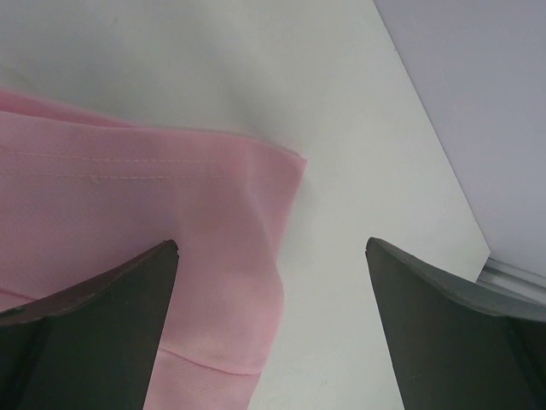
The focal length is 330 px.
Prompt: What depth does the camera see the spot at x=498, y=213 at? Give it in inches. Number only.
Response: 12.3

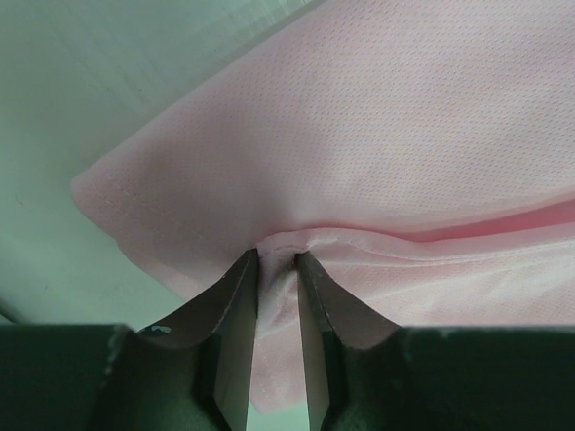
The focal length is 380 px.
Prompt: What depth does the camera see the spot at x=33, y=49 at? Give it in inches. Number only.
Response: 4.2

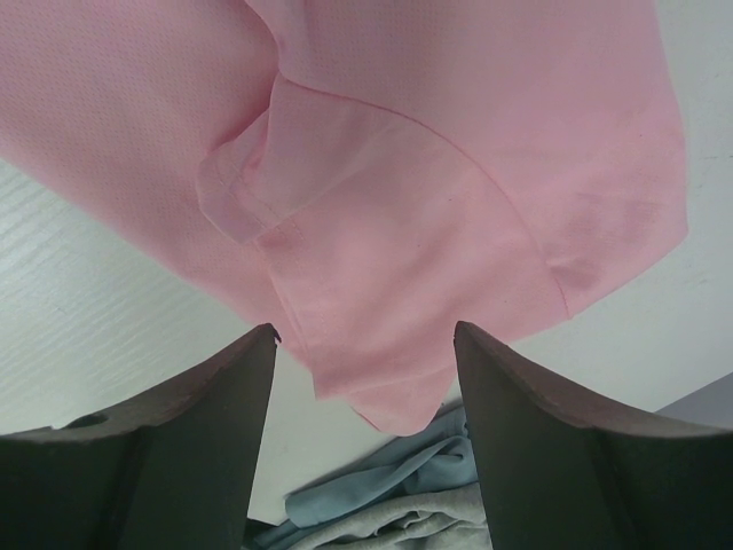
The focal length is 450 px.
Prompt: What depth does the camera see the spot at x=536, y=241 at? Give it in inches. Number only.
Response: 8.4

